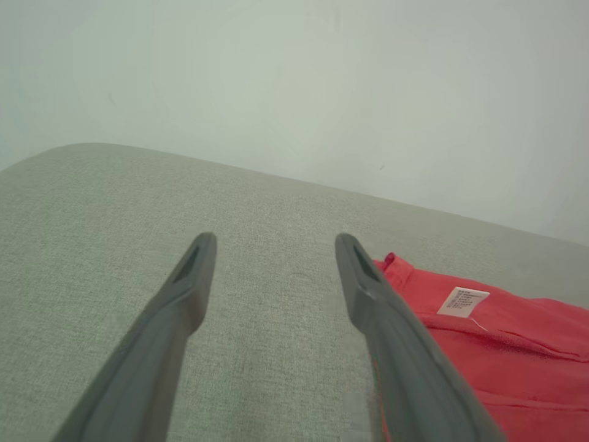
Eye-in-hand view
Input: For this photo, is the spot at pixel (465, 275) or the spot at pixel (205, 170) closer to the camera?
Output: The spot at pixel (465, 275) is closer to the camera.
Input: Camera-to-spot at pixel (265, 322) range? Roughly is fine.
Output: Approximately 216 mm.
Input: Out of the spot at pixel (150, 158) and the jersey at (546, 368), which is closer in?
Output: That would be the jersey at (546, 368).
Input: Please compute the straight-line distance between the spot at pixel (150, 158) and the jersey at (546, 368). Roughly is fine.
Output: Close to 504 mm.
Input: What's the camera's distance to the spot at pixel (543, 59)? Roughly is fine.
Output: It's about 591 mm away.
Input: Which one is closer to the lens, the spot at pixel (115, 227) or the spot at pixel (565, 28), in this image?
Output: The spot at pixel (115, 227) is nearer.
